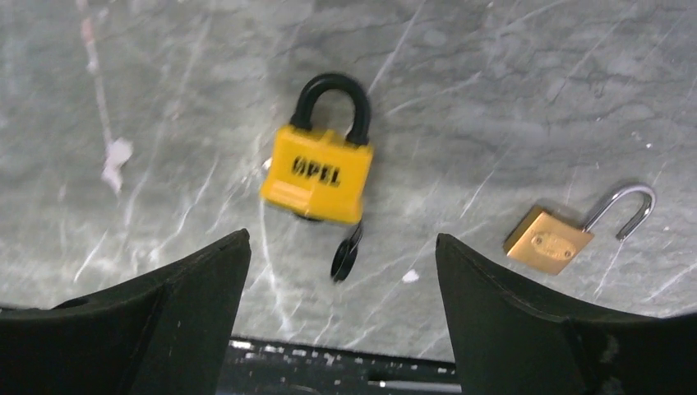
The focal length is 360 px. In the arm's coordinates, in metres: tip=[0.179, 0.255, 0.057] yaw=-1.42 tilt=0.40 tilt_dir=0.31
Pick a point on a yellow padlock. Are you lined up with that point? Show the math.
Yellow padlock: pixel (319, 176)
Going straight down, the gripper lands at: (345, 219)
Gap right in the image: about -0.011 m
Gap up in the image: about 0.021 m
Image right, in the arm's axes = (cos(yaw), sin(yaw)) = (cos(-1.42), sin(-1.42)) = (0.150, -0.989)
Image up, in the arm's axes = (-sin(yaw), cos(yaw)) = (0.989, 0.150)
Move = gap right * image right + gap up * image up = -0.011 * (0.150, -0.989) + 0.021 * (0.989, 0.150) = (0.019, 0.014) m
New position = tip + move = (0.179, 0.255) + (0.019, 0.014) = (0.198, 0.269) m
Length of the move = sqrt(0.019^2 + 0.014^2) = 0.024 m
Lined up (within 0.02 m)? 0.024 >= 0.02, so no
